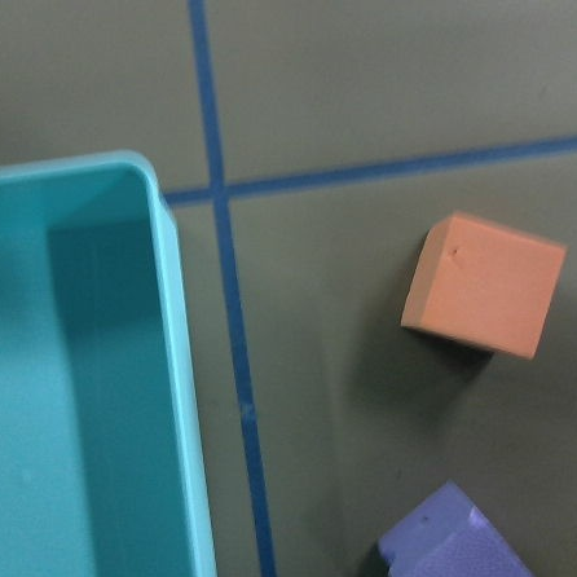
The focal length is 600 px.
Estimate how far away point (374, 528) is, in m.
0.38
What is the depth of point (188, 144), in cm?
37.4
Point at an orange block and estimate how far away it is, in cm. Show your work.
Pixel: (485, 277)
Edges: (465, 343), (501, 226)
Size in the image = √((501 - 465)² + (343 - 226)²) = 122 px
Actual size ≈ 6.5 cm
Distance from the camera = focal length · actual size / size in the image = 600 · 6.5 / 122 = 32.0 cm
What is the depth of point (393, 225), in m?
0.37
